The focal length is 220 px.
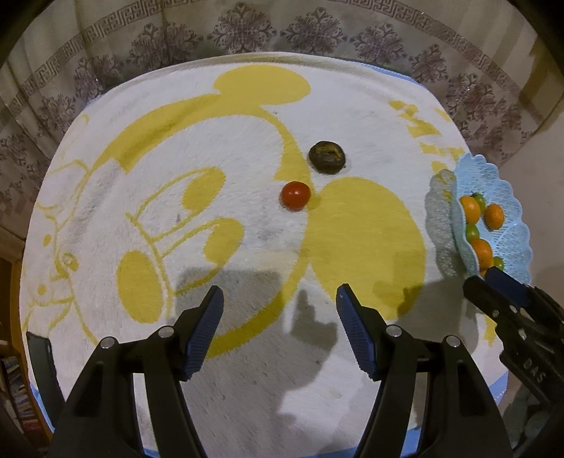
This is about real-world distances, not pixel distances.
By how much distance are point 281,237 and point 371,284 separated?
99 millimetres

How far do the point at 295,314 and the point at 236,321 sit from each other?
52 millimetres

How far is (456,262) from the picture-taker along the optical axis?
19.4cm

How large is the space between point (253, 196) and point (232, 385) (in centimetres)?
18.5

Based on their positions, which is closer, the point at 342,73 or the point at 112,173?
the point at 112,173

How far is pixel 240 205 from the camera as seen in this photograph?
212 mm

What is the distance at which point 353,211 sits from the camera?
8.52 inches

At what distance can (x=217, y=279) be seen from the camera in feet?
0.612

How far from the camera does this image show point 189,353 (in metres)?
0.067

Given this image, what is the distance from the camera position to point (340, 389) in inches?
6.20

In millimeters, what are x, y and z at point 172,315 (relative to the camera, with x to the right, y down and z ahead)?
(-99, 77, 171)

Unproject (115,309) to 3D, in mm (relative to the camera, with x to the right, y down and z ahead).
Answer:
(-168, 79, 163)

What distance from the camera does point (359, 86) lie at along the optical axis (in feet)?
0.943

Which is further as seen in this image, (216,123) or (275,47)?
(275,47)

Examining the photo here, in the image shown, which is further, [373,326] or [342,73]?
[342,73]

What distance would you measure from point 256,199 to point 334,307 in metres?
0.128

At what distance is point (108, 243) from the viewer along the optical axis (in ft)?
0.603

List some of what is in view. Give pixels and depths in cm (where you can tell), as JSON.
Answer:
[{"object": "small red tomato", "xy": [295, 196], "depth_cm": 19.7}, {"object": "dark brown fruit", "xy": [327, 157], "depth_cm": 21.4}, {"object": "basket", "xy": [508, 226]}]
